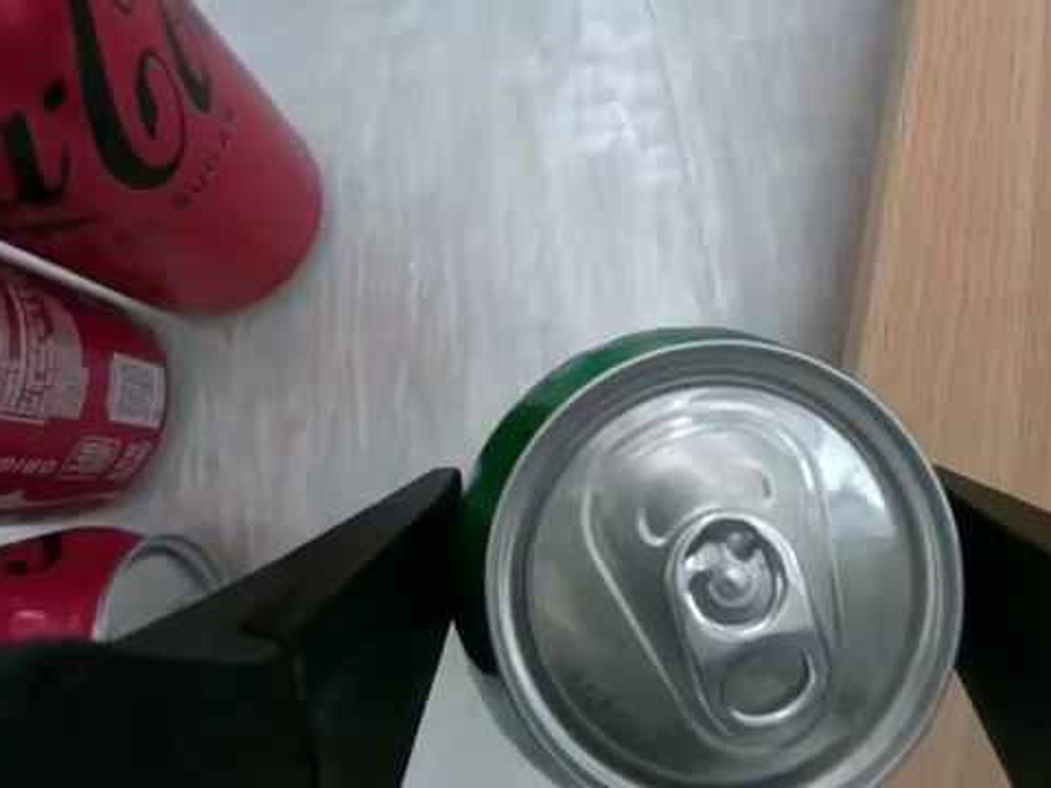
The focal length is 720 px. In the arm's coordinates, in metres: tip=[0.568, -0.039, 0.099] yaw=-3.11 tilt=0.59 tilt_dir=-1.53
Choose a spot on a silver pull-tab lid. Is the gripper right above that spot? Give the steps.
Silver pull-tab lid: at (721, 557)
Spot straight below the gripper: (686, 515)
Offset right in the picture ≈ 0.001 m
Offset up in the picture ≈ -0.006 m
Picture right, in the arm's axes = (cos(yaw), sin(yaw)) = (cos(-3.11), sin(-3.11)) = (-1.000, -0.032)
Picture up, in the arm's axes = (-sin(yaw), cos(yaw)) = (0.032, -1.000)
Move = offset right · picture right + offset up · picture up = 0.001 · (-1.000, -0.032) + (-0.006) · (0.032, -1.000) = (-0.001, 0.006) m
Target = tip + move = (0.568, -0.039) + (-0.001, 0.006) = (0.567, -0.033) m
Length of the move = √((-0.001)² + 0.006²) = 0.006 m
Lined up (within 0.02 m)? 0.006 < 0.02, so yes
